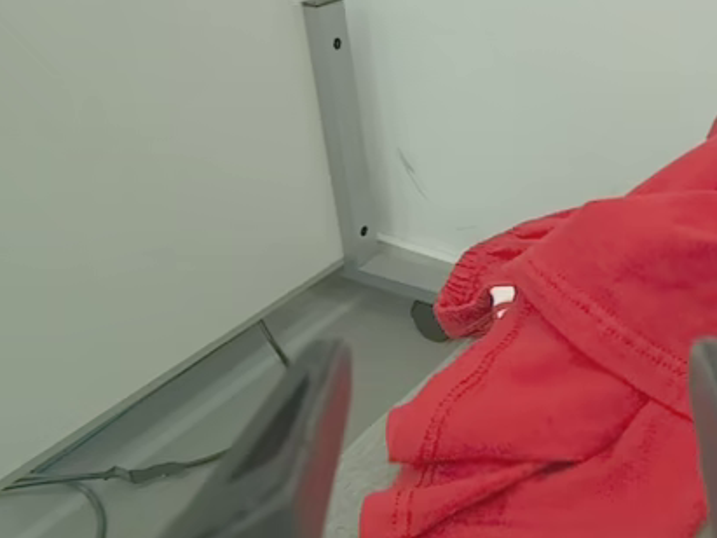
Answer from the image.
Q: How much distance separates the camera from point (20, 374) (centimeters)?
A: Approx. 74.8 centimetres.
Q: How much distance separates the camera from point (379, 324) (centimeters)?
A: Approx. 101.1 centimetres.
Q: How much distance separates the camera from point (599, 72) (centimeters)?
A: Approx. 74.6 centimetres.
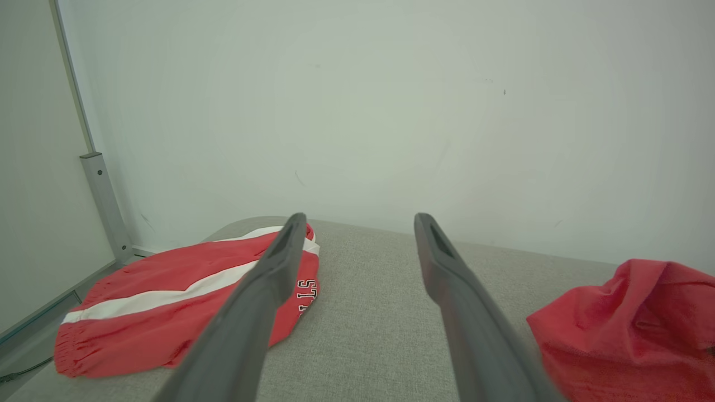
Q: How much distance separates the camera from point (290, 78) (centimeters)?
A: Approx. 52.5 centimetres.
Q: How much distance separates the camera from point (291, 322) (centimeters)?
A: Approx. 23.6 centimetres.
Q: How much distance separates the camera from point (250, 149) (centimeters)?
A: Approx. 59.2 centimetres.
